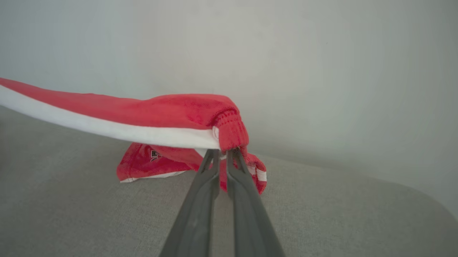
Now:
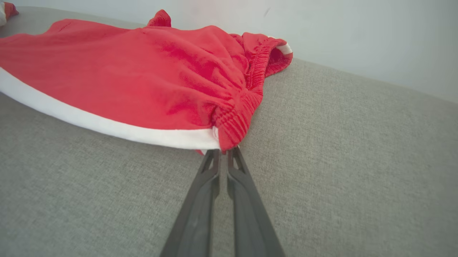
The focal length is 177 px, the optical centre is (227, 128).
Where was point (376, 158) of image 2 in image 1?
out of view
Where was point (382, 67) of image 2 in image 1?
[336, 151]
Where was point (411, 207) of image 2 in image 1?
out of view
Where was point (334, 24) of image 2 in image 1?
[290, 122]
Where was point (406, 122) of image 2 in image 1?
[344, 242]
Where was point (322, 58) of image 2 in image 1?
[285, 143]
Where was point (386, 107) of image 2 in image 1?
[328, 227]
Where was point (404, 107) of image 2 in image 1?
[344, 223]
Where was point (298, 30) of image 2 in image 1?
[262, 124]
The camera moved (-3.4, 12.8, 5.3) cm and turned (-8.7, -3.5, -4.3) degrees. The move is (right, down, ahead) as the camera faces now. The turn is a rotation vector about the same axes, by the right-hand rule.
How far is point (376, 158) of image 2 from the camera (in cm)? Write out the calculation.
Same point in image 1: out of view, so can't triangulate
Estimated depth ≈ 14.2 cm
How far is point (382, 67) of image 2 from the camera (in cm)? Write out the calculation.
Same point in image 1: (336, 151)
Lens distortion: too large to triangulate
Estimated depth ≈ 32.5 cm
